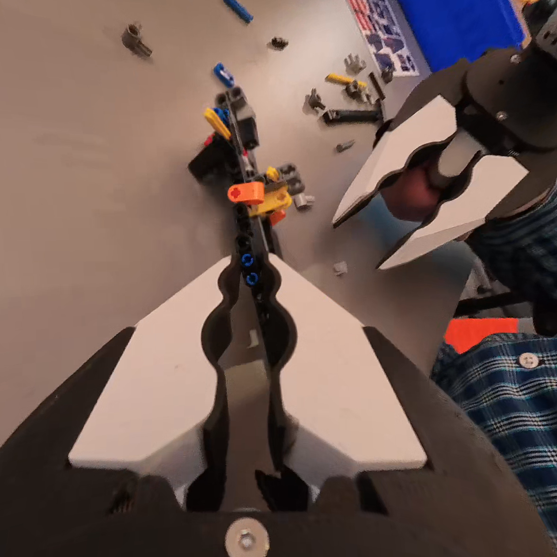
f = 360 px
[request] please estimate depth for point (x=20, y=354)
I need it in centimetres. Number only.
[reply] 11.4
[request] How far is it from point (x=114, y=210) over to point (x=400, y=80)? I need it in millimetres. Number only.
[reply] 457
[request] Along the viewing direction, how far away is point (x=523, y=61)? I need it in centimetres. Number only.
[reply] 23.7
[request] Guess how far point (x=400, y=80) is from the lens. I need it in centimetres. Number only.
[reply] 48.4
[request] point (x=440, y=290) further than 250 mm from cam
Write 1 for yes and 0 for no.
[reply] 1
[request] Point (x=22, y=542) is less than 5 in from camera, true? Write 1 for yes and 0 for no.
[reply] 1
